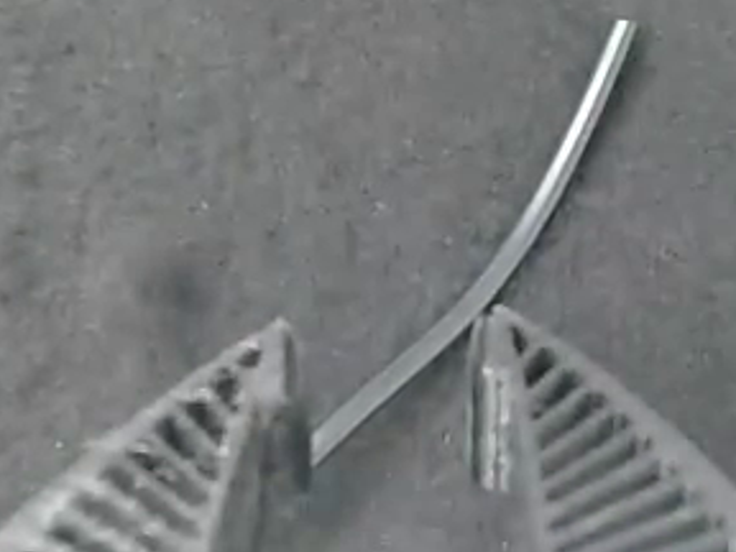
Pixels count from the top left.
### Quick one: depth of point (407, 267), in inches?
~8.0 inches

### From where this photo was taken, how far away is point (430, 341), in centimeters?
~19.8 centimeters

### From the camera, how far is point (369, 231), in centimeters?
~20.7 centimeters

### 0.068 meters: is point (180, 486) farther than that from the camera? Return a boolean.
True

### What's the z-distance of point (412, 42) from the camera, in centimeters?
~22.1 centimeters

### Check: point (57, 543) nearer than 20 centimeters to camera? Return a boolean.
True

